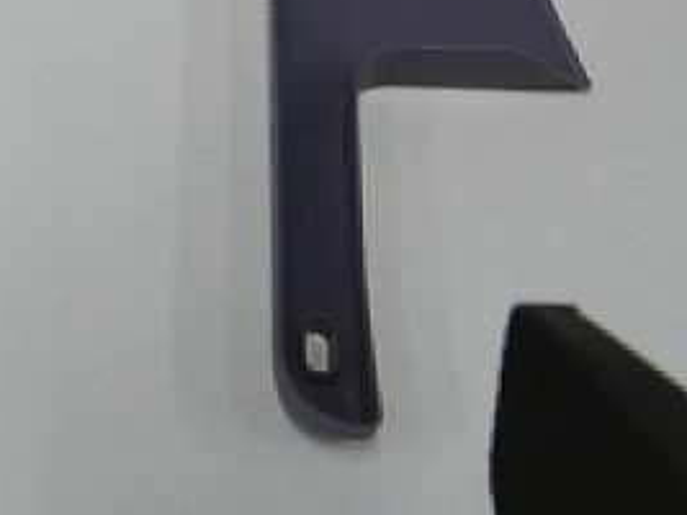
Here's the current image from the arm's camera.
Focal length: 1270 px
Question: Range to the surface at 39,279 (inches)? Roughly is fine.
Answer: about 15 in

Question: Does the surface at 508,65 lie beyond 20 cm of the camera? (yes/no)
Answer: yes

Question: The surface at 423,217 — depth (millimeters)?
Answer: about 419 mm

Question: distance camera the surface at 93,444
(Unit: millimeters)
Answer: about 368 mm

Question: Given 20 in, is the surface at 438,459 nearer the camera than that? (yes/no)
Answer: yes

